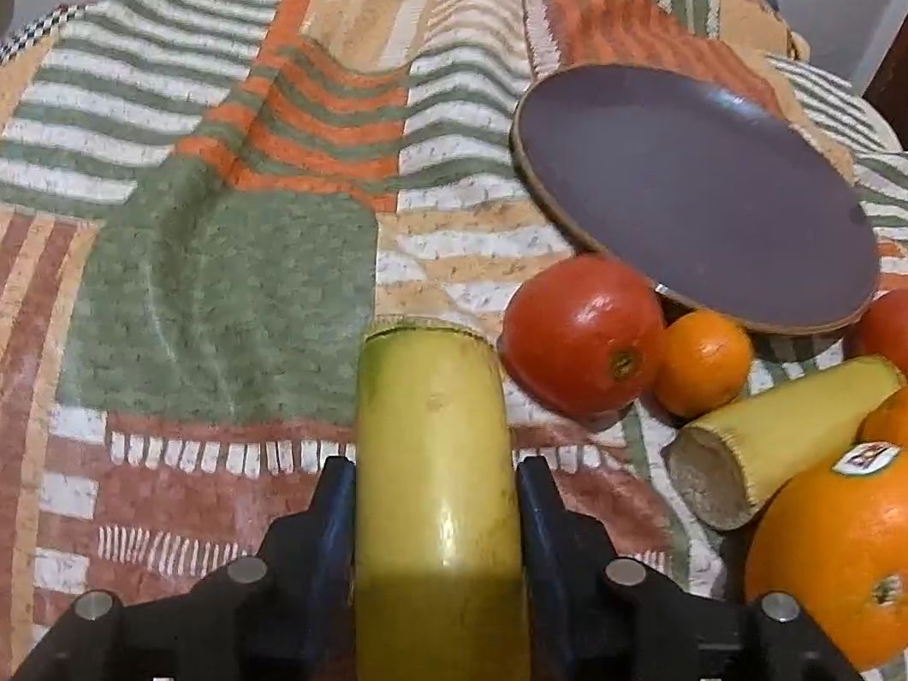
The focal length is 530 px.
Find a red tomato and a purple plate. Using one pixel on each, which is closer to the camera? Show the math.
Red tomato: pixel (580, 342), depth ≈ 13.1 cm
Purple plate: pixel (696, 205), depth ≈ 21.5 cm
Comparison: 13.1 < 21.5
Answer: red tomato
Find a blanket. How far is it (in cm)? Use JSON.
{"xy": [215, 300], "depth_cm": 15.9}
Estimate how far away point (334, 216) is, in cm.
18.8
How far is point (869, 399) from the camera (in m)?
0.135
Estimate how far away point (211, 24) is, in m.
0.265
